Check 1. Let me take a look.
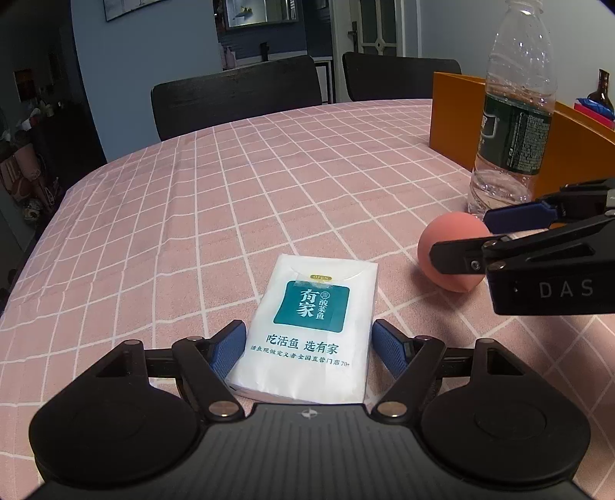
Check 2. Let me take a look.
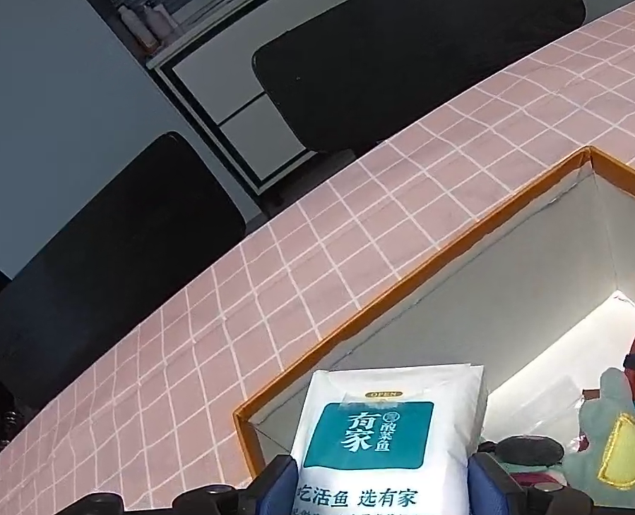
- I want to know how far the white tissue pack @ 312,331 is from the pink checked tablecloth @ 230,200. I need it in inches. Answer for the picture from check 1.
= 8.1
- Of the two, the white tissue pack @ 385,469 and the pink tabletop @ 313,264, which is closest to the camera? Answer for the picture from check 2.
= white tissue pack
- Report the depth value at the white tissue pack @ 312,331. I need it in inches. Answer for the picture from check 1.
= 5.4
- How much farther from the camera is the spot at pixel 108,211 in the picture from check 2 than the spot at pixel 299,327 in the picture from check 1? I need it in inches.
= 18.4
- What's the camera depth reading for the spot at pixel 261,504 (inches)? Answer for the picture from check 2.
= 4.2
